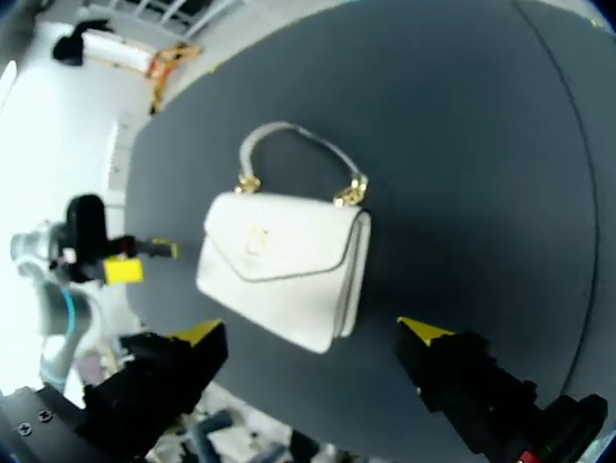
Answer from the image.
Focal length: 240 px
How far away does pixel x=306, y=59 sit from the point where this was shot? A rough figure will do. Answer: 29 cm.
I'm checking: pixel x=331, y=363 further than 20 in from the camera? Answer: No
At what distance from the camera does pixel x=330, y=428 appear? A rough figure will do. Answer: The depth is 24 cm.
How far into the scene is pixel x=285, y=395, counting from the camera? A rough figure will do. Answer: About 29 cm from the camera.
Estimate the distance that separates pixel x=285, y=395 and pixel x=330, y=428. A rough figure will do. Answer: 8 cm
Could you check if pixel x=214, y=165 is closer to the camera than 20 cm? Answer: No
